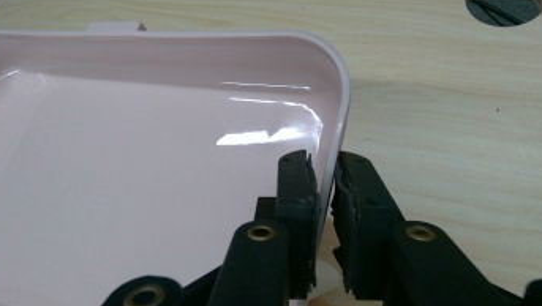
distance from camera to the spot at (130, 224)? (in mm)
Approximately 175 millimetres
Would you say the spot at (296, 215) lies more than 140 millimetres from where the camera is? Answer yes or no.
No
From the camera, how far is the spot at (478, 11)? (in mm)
Approximately 233 millimetres
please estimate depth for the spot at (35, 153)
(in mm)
Approximately 207 millimetres
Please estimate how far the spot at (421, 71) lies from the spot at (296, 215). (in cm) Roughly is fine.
Approximately 19 centimetres
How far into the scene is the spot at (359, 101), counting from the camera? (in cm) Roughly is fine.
Approximately 23 centimetres
